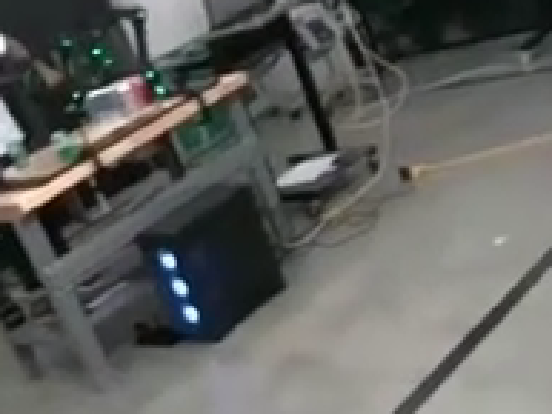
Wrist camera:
> How far does pixel 521,138 lie from the point of view of this shot, in centimeters? Roughly is fine. Spell it out.
four hundred forty centimetres
> Would pixel 35,9 be more than 200 centimetres from the camera in this shot? Write 1 for yes and 0 for no.
1
> Could you work out the distance between pixel 521,138 and pixel 164,64, in centimeters? Roughly is fine. Spell it out.
one hundred sixty-eight centimetres
> Please report the distance between the lens and pixel 1,104. Answer in centimeters. Roughly is fine. Spell it out.
three hundred sixty-four centimetres
> Which has the lower depth value, pixel 284,309 or pixel 430,386?
pixel 430,386
